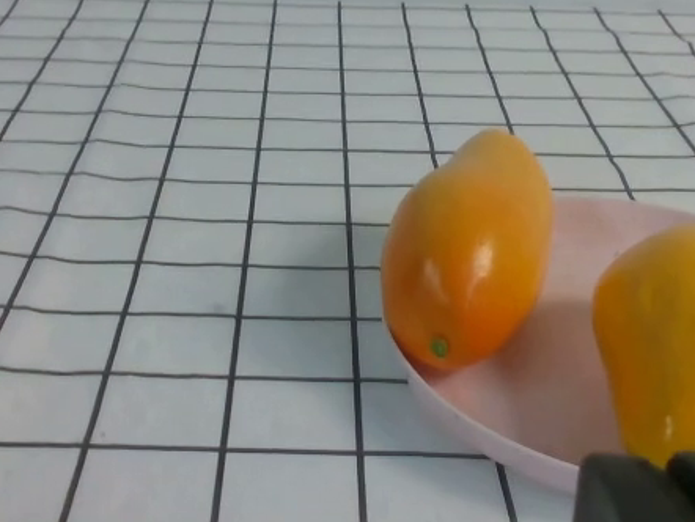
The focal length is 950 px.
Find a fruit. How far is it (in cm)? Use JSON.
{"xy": [466, 249], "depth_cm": 32.8}
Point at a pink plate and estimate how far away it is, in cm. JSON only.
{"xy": [533, 406], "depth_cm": 35.0}
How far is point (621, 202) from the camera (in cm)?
43.6
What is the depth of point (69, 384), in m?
0.363
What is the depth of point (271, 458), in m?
0.330
